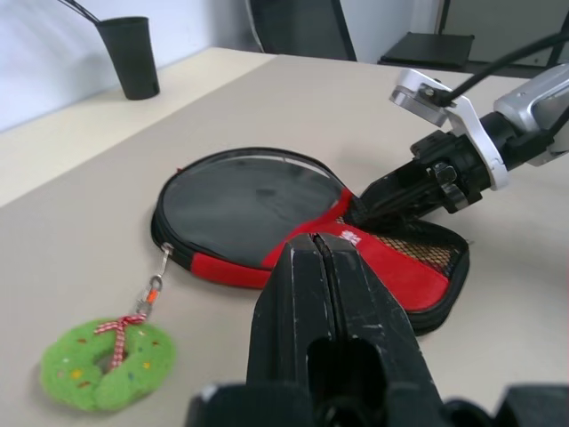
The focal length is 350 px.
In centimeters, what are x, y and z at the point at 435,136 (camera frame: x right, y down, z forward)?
(11.7, -6.2, 27.2)

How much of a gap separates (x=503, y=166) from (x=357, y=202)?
0.113m

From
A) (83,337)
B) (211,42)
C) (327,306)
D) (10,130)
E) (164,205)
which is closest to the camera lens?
(327,306)

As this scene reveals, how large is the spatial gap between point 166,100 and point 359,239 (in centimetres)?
47.0

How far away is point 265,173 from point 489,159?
0.209 metres

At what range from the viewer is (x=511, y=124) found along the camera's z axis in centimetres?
25.5

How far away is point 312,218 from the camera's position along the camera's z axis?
314 mm

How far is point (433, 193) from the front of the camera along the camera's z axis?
0.877 feet

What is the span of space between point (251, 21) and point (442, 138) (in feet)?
2.248

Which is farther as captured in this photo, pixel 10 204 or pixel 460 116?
pixel 10 204

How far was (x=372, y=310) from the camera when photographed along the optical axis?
0.065 m

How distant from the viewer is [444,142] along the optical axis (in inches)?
10.18

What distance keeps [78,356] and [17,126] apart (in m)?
0.479

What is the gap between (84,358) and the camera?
212mm

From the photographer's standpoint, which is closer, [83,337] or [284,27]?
[83,337]

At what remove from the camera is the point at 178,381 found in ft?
0.712

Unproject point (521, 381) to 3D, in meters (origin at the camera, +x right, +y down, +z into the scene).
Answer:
(0.145, 0.102, 0.214)

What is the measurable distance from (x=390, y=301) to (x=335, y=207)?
25.4 centimetres

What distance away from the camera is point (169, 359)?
22.0 centimetres

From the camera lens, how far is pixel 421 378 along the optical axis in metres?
0.061

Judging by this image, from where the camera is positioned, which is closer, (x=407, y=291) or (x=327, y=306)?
(x=327, y=306)

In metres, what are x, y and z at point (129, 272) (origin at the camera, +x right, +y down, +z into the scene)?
(-0.127, 0.046, 0.282)

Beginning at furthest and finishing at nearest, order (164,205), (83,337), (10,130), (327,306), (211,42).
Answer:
1. (211,42)
2. (10,130)
3. (164,205)
4. (83,337)
5. (327,306)
